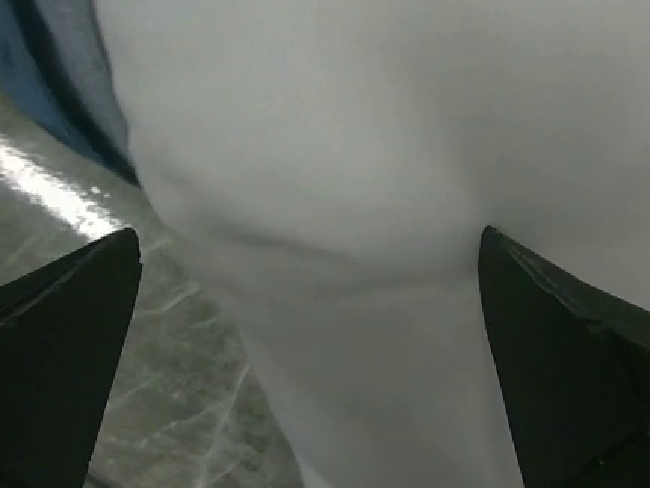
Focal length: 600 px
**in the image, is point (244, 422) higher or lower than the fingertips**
Lower

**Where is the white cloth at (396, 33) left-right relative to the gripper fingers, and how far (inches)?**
Right by 0.8 inches

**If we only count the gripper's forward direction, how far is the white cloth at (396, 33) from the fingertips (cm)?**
3.1 centimetres

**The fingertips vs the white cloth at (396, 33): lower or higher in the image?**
Lower

